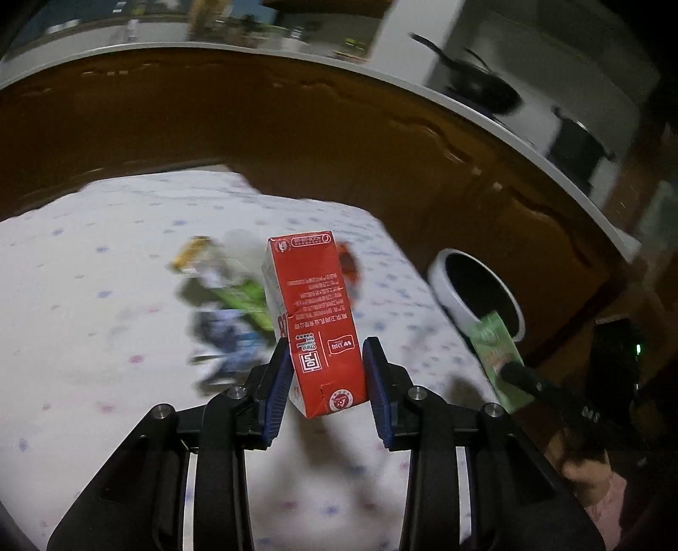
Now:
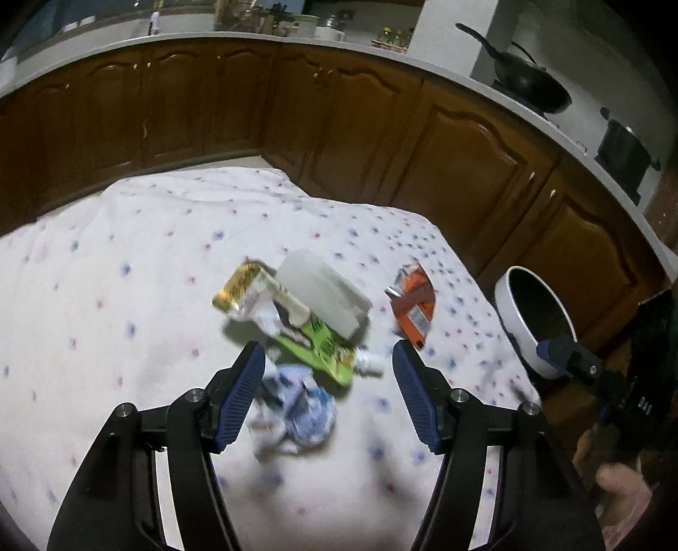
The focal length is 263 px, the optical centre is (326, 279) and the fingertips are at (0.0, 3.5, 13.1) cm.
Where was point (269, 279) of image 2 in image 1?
[215, 250]
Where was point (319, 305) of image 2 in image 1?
[253, 269]
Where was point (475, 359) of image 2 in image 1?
[405, 324]
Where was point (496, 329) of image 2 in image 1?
[429, 302]
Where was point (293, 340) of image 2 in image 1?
[231, 294]
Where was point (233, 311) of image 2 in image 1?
[183, 273]
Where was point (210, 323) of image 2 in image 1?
[167, 287]
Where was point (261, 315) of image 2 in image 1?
[206, 276]
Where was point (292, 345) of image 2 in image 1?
[230, 298]
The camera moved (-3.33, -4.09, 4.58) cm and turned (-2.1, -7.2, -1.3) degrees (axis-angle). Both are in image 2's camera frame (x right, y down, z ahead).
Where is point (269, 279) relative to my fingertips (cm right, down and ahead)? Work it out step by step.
In image 1: (215, 250)
Lens distortion: too large to triangulate
Estimated depth ≈ 20.4 cm
Right of the camera = (x - centre x) × depth / focal length = (269 - 326) × 20.4 / 263 = -4.4 cm
Down from the camera = (y - centre y) × depth / focal length = (279 - 279) × 20.4 / 263 = 0.0 cm
Offset = (right, down, depth) - fingertips = (-4.4, 0.0, 20.4) - (0.0, 3.5, 13.1) = (-4.4, -3.5, 7.3) cm
Would the fingertips close on that exact spot? no
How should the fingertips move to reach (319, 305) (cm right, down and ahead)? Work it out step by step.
In image 1: (253, 269)
Lens distortion: small
Corrected for the turn = (253, 269) rotated by (2.1, 7.2, 1.3) degrees = (288, 258)
Parallax in y = 258 - 305 = -47 px
Pixels from centre = 258 - 279 = -21 px
Depth = (focal length × move down - pixels from centre × move ahead) / parallax = (263 × (-4.09) - (-21) × 4.58) / (-47) = (-1075.67 - (-96.18)) / (-47) = -979.49 / (-47) = 20.8 cm
Right of the camera = (x - centre x) × depth / focal length = (319 - 326) × 20.8 / 263 = -0.6 cm
Down from the camera = (y - centre y) × depth / focal length = (305 - 279) × 20.8 / 263 = 2.1 cm
Offset = (right, down, depth) - fingertips = (-0.6, 2.1, 20.8) - (0.0, 3.5, 13.1) = (-0.6, -1.4, 7.7) cm
Would the fingertips close on that exact spot? no
